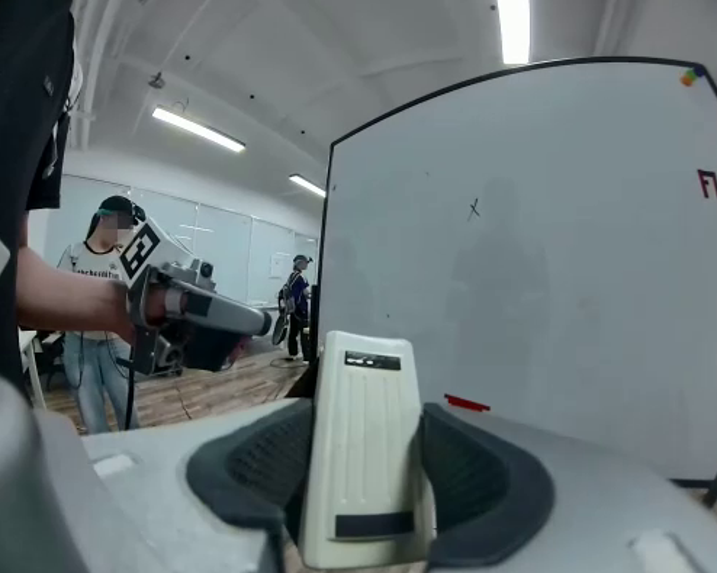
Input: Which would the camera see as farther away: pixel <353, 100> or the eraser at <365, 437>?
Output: pixel <353, 100>
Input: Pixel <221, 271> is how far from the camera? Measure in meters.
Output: ~3.807 meters
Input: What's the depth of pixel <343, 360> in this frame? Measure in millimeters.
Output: ~105 millimeters
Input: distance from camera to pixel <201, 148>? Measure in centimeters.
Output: ~312.9 centimeters
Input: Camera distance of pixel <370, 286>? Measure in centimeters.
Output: ~66.8 centimeters
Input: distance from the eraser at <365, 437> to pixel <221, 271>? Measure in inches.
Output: ~179.4 inches
